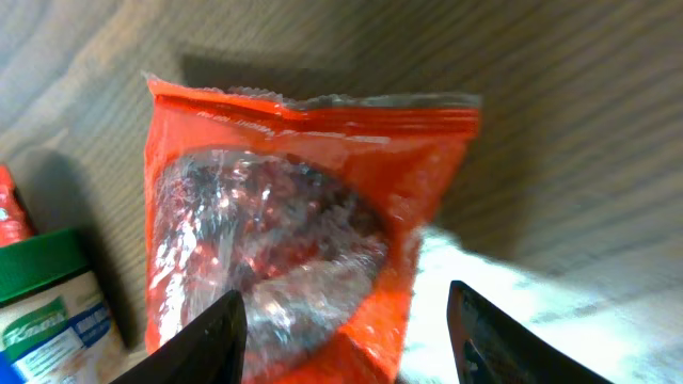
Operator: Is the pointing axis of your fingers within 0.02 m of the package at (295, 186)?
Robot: No.
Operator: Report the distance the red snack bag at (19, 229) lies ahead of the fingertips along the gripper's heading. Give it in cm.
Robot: 10.1
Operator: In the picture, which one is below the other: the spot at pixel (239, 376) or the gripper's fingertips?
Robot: The spot at pixel (239, 376).
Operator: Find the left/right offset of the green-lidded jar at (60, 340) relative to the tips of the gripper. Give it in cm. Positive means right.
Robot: -12.3
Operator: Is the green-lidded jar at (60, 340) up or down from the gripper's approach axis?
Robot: down
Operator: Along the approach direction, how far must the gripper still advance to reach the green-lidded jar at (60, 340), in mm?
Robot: 38
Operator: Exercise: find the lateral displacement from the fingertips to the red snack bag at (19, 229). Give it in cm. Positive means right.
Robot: -18.8
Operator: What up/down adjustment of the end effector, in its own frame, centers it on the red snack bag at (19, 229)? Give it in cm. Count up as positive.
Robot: -3.4
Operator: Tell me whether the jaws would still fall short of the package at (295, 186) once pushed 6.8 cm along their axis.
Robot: No.
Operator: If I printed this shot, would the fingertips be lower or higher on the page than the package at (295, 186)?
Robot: Lower.
